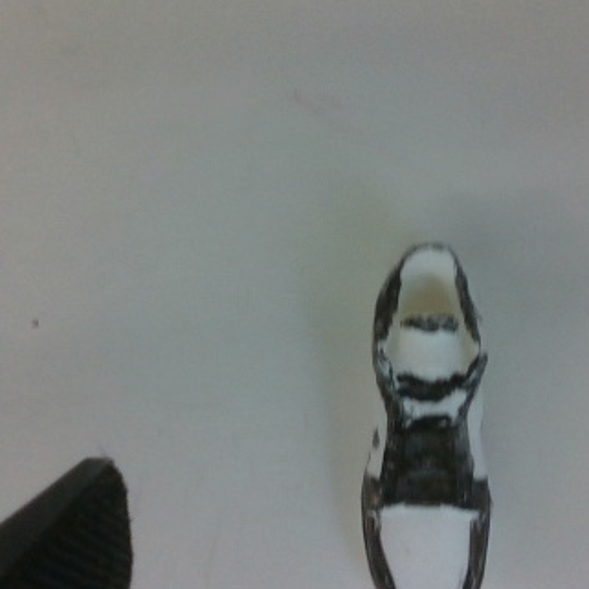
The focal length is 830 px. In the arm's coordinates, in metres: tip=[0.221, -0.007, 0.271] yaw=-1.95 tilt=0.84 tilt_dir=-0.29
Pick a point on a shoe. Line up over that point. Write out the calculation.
Shoe: at (428, 430)
Going straight down, the gripper lands: below the image
Gap right in the image: about 0.012 m
Gap up in the image: about 0.077 m
Image right, in the arm's axes = (cos(yaw), sin(yaw)) = (cos(-1.95), sin(-1.95)) = (-0.370, -0.929)
Image up, in the arm's axes = (-sin(yaw), cos(yaw)) = (0.929, -0.370)
Move = gap right * image right + gap up * image up = 0.012 * (-0.370, -0.929) + 0.077 * (0.929, -0.370) = (0.067, -0.040) m
Target = tip + move = (0.221, -0.007) + (0.067, -0.040) = (0.288, -0.047) m
Length of the move = sqrt(0.067^2 + (-0.040)^2) = 0.078 m
Already lined up (within 0.02 m)? 0.078 >= 0.02, so no
